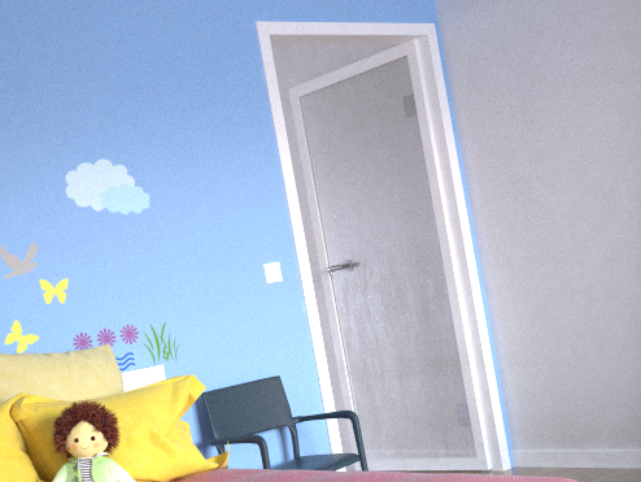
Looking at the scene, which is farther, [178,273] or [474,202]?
[474,202]

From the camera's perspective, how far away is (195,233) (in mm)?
4532

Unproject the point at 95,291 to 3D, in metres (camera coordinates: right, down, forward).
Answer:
(-0.83, 0.19, 4.23)

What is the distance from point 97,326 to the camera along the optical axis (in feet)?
13.8

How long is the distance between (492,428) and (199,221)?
1813 millimetres

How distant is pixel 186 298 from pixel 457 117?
1752 mm

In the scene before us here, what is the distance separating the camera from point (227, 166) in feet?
15.3

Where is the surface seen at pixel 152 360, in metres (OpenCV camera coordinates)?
(-0.64, 0.45, 4.33)

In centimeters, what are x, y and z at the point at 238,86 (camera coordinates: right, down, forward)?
(-34, -63, 476)

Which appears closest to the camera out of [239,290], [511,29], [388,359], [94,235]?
[94,235]

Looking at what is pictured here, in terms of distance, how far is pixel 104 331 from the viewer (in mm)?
4228

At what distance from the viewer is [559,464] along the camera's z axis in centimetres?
519

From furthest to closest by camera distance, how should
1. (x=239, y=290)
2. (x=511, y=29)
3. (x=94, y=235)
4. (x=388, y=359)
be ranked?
(x=388, y=359), (x=511, y=29), (x=239, y=290), (x=94, y=235)

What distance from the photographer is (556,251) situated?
16.8 feet

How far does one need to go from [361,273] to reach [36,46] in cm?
227

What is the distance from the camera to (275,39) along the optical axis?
500 cm

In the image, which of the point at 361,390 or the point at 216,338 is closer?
the point at 216,338

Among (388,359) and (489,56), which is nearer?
(489,56)

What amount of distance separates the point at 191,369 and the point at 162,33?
132cm

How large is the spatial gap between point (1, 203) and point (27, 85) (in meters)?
0.45

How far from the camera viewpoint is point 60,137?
424cm

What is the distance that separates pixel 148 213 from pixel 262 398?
0.85 metres

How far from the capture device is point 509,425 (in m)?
5.43
